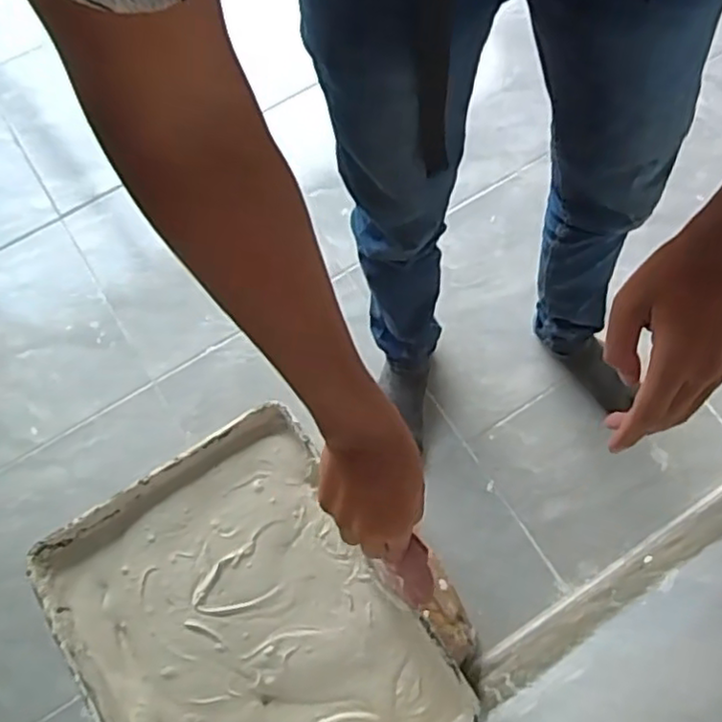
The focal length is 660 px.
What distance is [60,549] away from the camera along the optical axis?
638 millimetres

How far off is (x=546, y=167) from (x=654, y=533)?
71.0 cm

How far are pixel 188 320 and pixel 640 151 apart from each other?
2.764 ft

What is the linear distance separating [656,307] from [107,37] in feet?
1.03

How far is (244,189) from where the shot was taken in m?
0.37

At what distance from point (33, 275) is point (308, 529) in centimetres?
92.4

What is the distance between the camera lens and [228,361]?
3.955 feet

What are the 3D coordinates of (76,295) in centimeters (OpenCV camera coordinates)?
(-51.4, -11.5, 127.7)

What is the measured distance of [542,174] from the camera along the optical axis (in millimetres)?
1284

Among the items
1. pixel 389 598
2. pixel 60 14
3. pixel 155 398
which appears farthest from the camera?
pixel 155 398

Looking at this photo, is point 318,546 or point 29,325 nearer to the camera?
point 318,546

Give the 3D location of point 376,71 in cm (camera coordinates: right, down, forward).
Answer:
(1.5, -22.9, 54.7)

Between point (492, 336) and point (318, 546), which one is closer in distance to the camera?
point (318, 546)

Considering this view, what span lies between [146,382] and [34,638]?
1.446ft

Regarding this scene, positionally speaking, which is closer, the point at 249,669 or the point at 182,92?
the point at 182,92

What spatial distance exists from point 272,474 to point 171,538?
0.358ft

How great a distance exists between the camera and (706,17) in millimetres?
559

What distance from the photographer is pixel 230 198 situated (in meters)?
0.37

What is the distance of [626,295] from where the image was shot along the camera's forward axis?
40.4cm

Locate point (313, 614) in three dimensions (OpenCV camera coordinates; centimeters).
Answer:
(-4.3, 23.6, 60.8)

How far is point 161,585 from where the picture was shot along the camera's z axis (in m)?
0.62

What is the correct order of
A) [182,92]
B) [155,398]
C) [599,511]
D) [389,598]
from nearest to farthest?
[182,92], [389,598], [599,511], [155,398]

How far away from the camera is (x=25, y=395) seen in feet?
4.01
